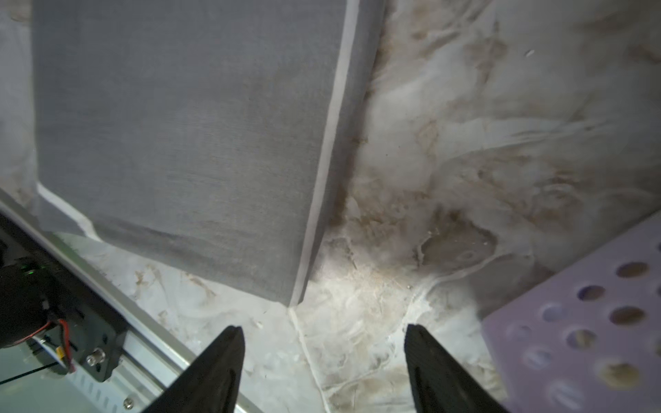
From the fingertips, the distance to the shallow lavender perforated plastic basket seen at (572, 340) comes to 92 millimetres.
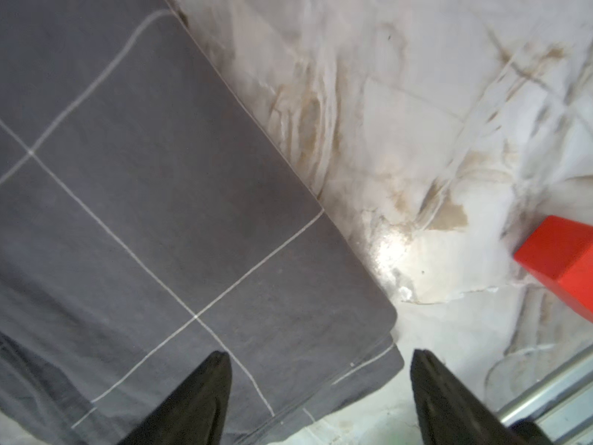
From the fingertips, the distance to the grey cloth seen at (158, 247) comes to 93 millimetres.
